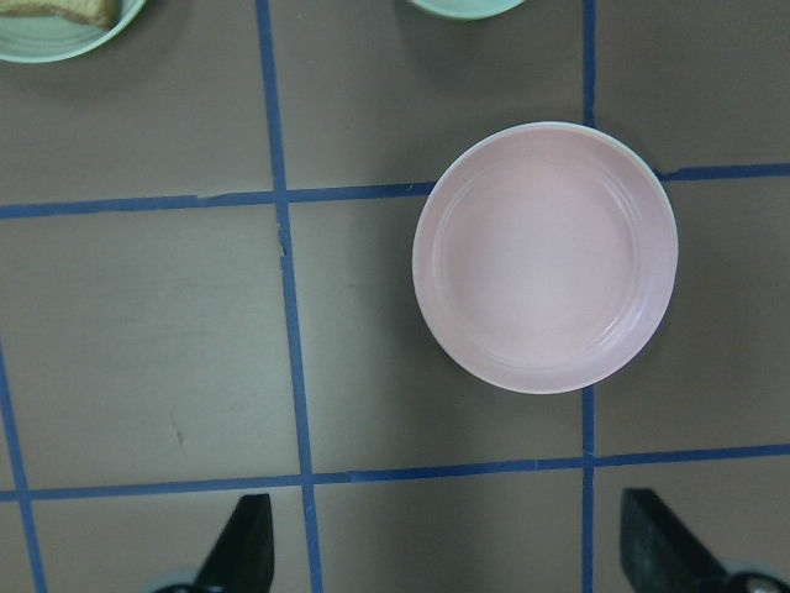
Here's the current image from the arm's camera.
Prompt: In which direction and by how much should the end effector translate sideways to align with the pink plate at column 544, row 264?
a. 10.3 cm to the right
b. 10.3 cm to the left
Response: a.

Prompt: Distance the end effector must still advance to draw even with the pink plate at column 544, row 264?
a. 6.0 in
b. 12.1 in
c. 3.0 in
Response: b.

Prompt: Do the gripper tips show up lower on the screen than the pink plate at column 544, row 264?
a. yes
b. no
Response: a.

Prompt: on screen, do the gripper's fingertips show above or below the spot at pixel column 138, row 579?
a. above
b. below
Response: a.

